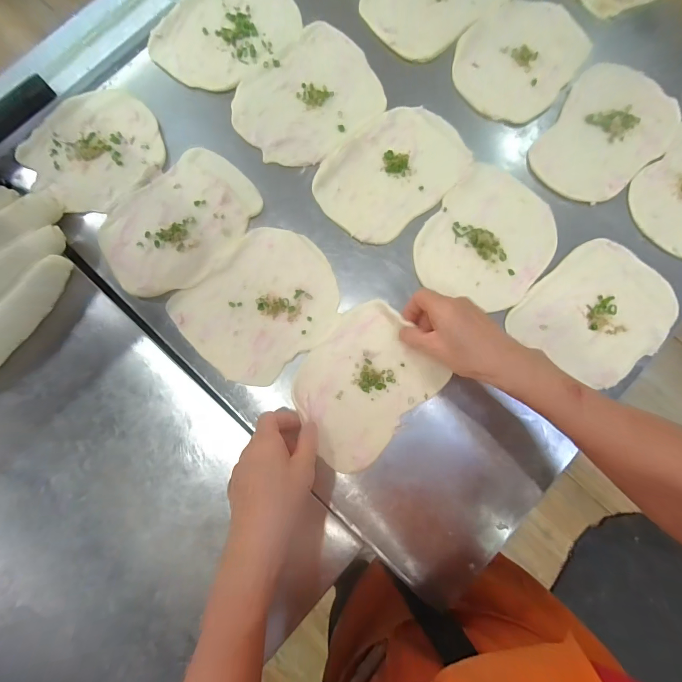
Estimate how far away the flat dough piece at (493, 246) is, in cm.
39.8
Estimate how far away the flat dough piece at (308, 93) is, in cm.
42.7
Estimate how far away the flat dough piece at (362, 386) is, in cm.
36.7
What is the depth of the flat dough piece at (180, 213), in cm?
39.7
